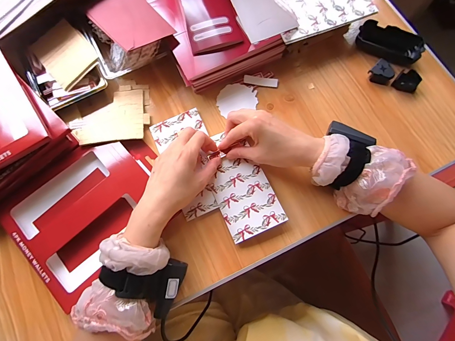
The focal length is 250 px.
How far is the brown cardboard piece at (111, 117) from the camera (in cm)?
43.0
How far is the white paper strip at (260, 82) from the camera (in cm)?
44.8
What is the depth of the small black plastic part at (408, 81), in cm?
43.9
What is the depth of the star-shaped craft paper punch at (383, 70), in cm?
44.0
